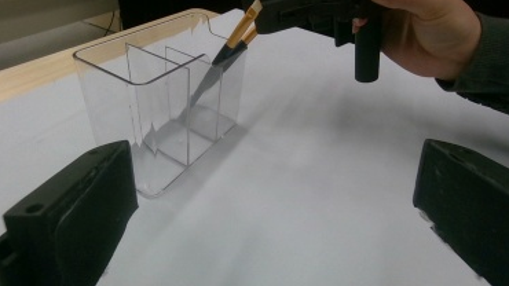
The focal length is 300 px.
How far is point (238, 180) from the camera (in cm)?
25.2
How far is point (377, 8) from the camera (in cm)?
22.3
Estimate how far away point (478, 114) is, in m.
0.391
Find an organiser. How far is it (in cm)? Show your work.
Position in the image: (145, 70)
Edge pixels: (92, 131), (241, 81)
Apparent size = √((241 - 92)² + (131 - 81)²) = 157 px
True size ≈ 12.9 cm
Depth = focal length × true size / apparent size = 300 × 12.9 / 157 = 24.6 cm
